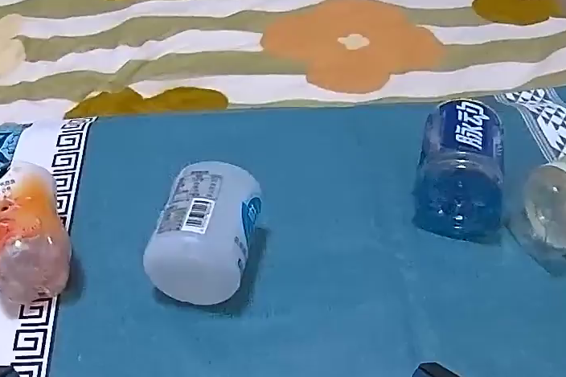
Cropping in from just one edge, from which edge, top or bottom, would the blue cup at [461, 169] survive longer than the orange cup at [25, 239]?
Bottom
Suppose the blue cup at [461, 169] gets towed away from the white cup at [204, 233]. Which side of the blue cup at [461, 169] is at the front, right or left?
Right
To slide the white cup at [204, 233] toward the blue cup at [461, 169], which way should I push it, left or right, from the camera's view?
Right
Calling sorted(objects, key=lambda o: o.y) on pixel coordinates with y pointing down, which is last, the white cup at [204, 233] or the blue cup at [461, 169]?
The white cup
